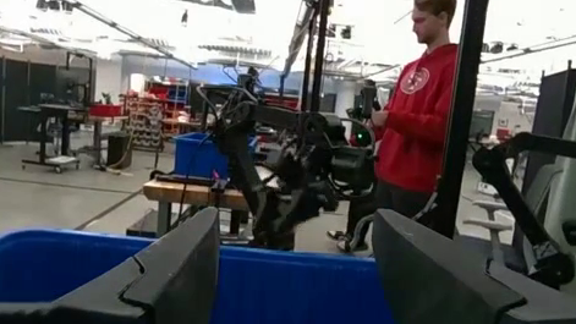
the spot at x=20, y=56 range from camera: 6.17 metres.
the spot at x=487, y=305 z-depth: 0.06 metres.
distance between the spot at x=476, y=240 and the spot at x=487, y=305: 2.89 metres.
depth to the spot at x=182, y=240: 0.08 metres.
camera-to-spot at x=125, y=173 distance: 5.89 metres.
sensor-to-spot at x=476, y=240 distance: 2.65 metres.
